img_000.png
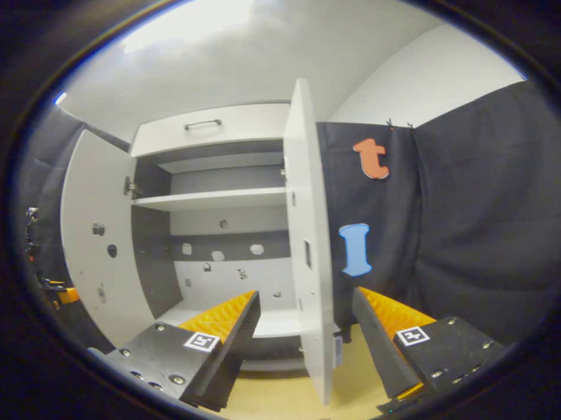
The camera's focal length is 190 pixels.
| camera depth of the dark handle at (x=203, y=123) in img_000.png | 42.3 centimeters |
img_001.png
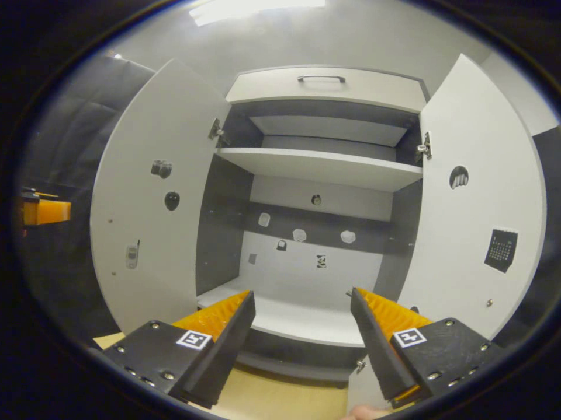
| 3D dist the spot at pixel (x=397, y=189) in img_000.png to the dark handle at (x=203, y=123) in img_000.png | 72.9 centimeters |
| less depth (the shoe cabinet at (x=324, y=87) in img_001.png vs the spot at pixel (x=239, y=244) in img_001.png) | the shoe cabinet at (x=324, y=87) in img_001.png |
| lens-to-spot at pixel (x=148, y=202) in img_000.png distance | 42.0 centimeters |
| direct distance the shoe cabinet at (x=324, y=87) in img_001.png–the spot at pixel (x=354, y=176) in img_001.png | 24.0 centimeters |
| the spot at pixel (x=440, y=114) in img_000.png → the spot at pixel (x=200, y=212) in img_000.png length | 112.0 centimeters |
